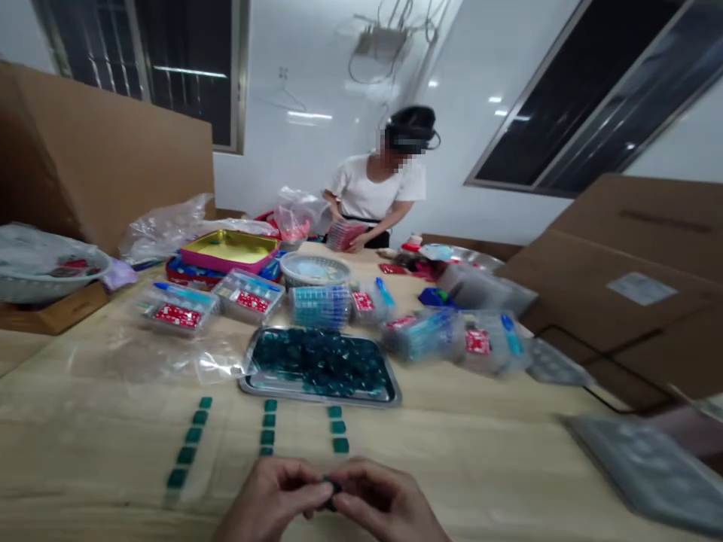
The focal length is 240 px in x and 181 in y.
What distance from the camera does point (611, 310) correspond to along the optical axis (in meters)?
0.78

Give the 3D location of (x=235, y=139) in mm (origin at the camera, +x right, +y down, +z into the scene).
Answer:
(-899, -1278, 1534)

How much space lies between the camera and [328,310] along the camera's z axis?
0.58m

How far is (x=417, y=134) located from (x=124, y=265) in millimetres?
1131

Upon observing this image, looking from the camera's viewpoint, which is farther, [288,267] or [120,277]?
[288,267]

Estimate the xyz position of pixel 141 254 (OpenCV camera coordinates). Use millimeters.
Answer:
(-649, -67, 554)

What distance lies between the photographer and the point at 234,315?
0.52 meters

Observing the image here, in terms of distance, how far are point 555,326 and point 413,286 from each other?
0.40 metres

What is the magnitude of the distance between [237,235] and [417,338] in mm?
689

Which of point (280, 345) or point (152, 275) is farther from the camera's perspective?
point (152, 275)

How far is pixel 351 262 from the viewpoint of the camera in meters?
1.09

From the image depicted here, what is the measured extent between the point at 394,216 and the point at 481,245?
179.5cm

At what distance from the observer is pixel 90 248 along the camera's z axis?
344 millimetres

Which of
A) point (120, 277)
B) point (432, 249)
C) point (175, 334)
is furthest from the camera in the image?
point (432, 249)

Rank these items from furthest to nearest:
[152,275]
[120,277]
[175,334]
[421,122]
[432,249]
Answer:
1. [432,249]
2. [421,122]
3. [152,275]
4. [120,277]
5. [175,334]

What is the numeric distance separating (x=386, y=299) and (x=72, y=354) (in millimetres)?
681

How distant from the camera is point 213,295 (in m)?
0.45

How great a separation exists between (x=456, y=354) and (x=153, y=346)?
67.9cm

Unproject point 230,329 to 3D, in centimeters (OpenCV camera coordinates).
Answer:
(-31.8, 19.3, 51.9)

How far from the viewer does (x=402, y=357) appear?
1.915 feet

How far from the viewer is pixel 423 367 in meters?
0.60

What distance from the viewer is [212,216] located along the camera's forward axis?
0.99 metres
